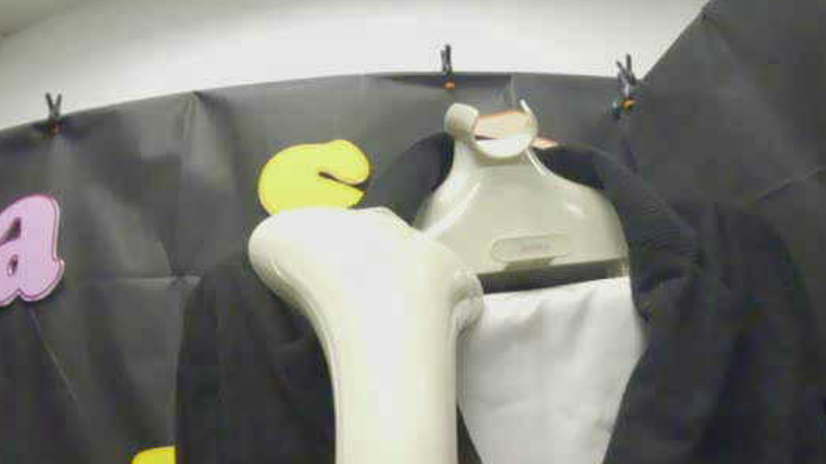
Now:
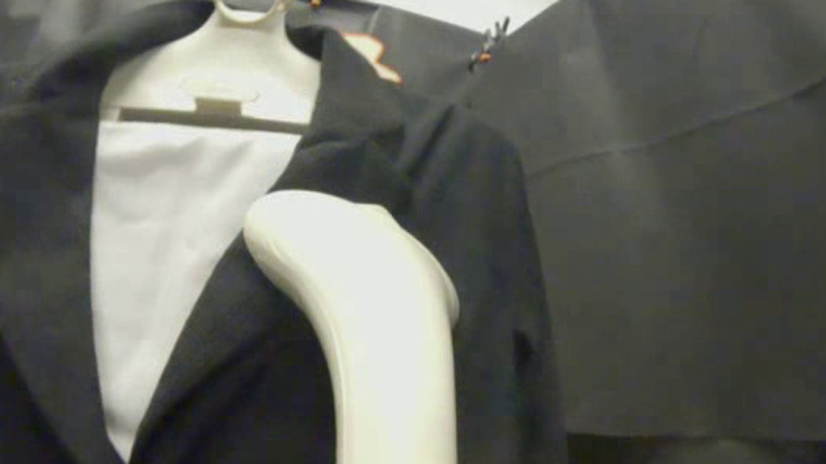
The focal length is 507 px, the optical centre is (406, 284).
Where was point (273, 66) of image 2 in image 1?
[554, 203]
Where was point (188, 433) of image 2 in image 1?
out of view
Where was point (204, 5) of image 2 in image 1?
[444, 141]
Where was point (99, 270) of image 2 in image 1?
[494, 412]
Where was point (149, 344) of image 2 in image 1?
[559, 459]
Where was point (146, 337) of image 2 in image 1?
[554, 455]
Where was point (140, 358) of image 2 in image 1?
out of view
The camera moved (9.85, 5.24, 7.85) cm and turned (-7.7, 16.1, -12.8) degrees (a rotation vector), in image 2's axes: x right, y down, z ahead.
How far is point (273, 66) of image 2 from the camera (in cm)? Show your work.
Match in image 1: (554, 203)
Lens distortion: too large to triangulate
Depth ≈ 26.6 cm
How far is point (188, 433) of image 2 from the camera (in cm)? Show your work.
Match in image 1: out of view, so can't triangulate
Depth ≈ 17.7 cm
